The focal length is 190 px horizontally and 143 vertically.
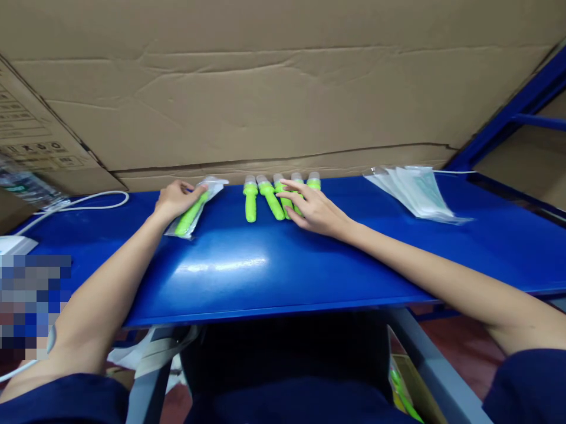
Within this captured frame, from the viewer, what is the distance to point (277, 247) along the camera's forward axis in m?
0.336

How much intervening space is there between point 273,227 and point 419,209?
29.4 cm

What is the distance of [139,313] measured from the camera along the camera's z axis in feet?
0.759

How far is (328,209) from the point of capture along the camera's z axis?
0.304 meters

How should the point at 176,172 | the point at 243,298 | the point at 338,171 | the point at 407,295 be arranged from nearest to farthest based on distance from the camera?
1. the point at 243,298
2. the point at 407,295
3. the point at 176,172
4. the point at 338,171

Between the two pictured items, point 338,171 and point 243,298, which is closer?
point 243,298

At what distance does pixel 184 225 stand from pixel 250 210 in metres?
0.137

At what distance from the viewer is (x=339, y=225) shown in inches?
12.13

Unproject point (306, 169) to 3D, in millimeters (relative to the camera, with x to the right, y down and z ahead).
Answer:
(59, -147, 509)

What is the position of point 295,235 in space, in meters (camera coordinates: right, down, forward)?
(0.022, 0.059, 0.361)

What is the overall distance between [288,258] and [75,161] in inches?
20.92

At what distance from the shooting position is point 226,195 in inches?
17.00

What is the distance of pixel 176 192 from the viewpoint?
13.08 inches

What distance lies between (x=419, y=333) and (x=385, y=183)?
42.0 centimetres

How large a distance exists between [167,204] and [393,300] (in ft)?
1.304

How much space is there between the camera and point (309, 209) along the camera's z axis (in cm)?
29.6

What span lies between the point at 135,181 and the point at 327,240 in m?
0.517

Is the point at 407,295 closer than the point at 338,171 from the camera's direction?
Yes

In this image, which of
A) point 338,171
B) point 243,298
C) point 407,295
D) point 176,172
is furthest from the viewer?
point 338,171

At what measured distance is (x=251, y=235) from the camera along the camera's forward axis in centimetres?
35.6

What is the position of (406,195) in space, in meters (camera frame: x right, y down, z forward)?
(0.269, -0.049, 0.456)

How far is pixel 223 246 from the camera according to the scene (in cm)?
33.0
